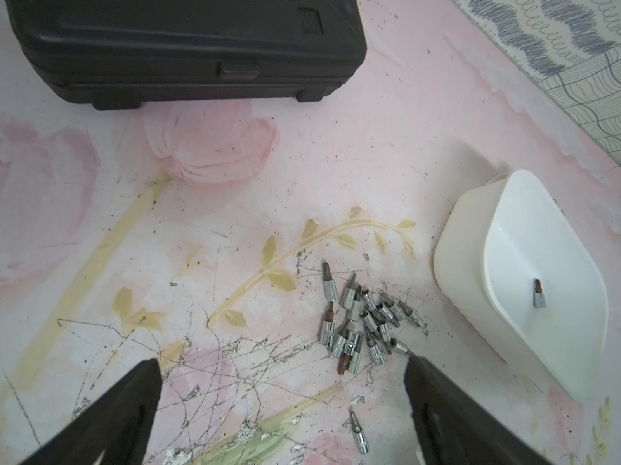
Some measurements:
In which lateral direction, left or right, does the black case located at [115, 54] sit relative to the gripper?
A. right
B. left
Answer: B
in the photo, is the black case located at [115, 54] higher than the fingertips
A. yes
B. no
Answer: A
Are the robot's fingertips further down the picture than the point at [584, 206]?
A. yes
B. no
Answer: A
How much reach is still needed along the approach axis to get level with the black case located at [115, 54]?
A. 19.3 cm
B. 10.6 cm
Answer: B
